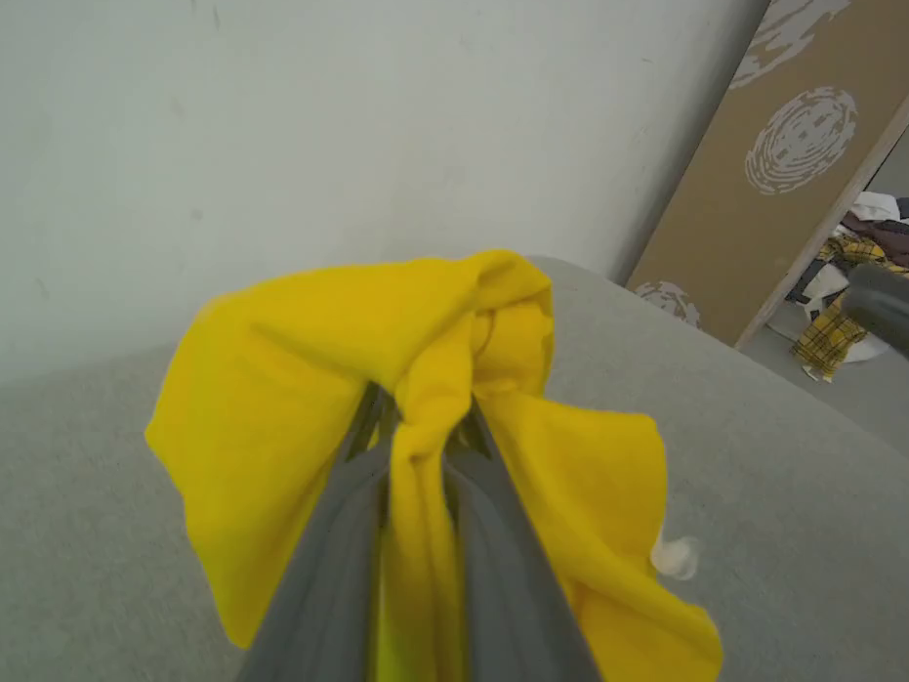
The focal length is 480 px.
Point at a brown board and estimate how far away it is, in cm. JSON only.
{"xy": [799, 145], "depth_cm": 72.8}
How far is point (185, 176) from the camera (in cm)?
39.1
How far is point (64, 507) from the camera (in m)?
0.231
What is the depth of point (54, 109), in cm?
31.4
